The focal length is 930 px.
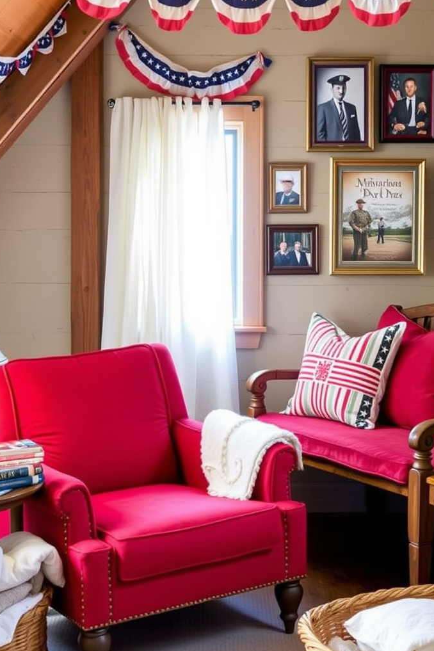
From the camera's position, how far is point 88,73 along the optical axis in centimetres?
455

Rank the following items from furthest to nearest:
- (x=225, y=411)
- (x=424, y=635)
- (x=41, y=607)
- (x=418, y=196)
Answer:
1. (x=418, y=196)
2. (x=225, y=411)
3. (x=41, y=607)
4. (x=424, y=635)

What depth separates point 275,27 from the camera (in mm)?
4572

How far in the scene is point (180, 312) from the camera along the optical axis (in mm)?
4567

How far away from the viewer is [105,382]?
3498 mm

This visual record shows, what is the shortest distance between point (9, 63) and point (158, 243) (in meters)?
1.18

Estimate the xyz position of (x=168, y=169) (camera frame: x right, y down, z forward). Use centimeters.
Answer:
(-24, -77, 456)

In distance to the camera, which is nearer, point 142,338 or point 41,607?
point 41,607

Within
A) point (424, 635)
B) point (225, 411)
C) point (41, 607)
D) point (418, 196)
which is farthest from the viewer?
point (418, 196)

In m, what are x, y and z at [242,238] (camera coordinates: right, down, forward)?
(0.13, -0.44, 4.66)

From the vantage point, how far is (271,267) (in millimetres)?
4663

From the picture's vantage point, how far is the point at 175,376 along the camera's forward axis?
12.2ft

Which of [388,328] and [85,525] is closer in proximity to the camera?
[85,525]

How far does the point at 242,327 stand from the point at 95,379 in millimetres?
1332

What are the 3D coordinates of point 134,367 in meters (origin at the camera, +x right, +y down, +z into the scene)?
(-0.31, 0.16, 3.60)

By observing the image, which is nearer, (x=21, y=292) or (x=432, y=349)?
(x=432, y=349)

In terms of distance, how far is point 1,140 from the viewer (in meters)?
4.07

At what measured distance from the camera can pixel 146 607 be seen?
9.64 feet

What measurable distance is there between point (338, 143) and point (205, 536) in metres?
2.31

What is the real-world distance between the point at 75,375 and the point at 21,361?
201mm

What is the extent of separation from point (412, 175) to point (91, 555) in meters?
2.63

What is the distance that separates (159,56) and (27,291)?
1.34 meters

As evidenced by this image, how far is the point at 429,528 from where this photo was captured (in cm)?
316
